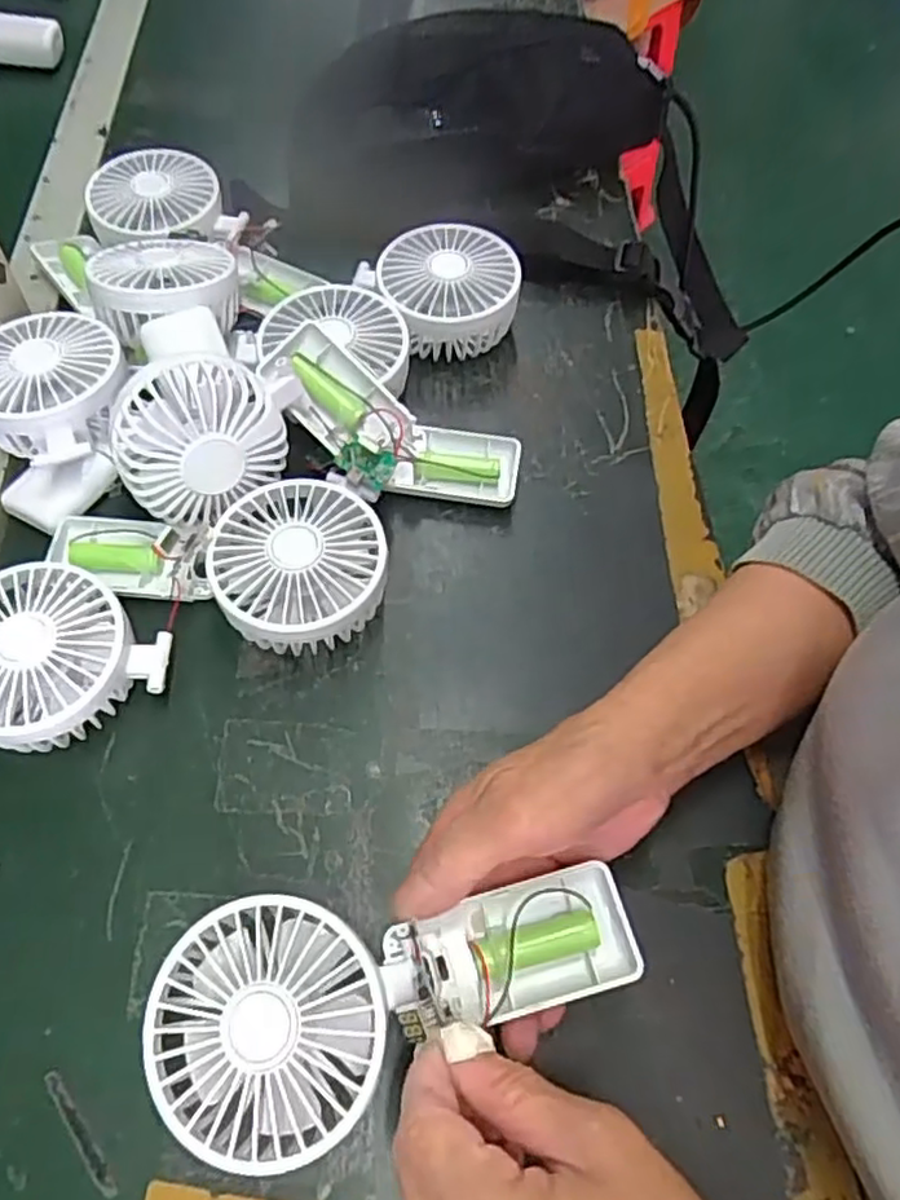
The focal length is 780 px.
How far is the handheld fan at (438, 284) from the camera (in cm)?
49.6
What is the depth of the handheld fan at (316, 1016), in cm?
29.6
